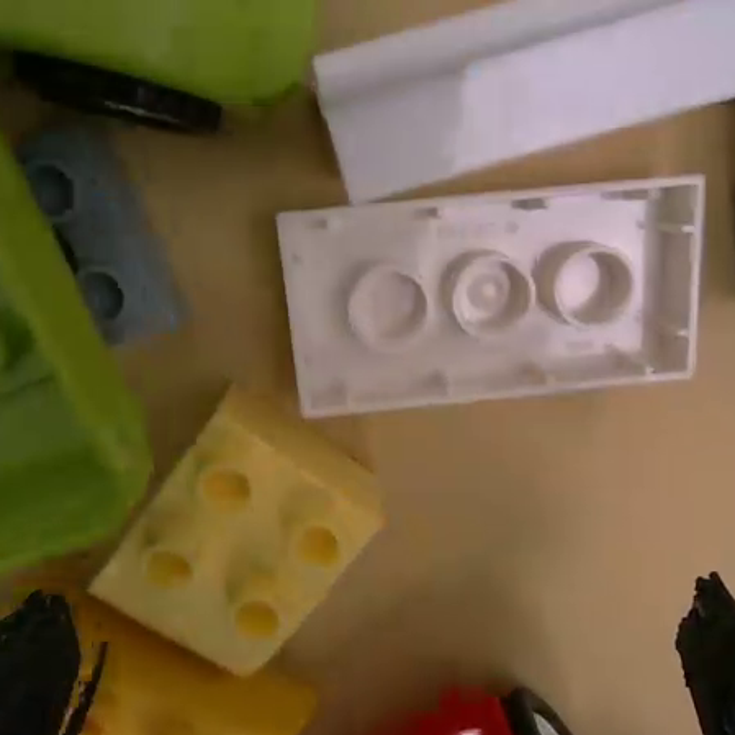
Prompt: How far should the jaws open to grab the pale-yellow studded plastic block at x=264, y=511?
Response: 3.2 cm.

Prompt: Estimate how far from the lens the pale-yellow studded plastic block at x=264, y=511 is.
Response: 10.2 cm.

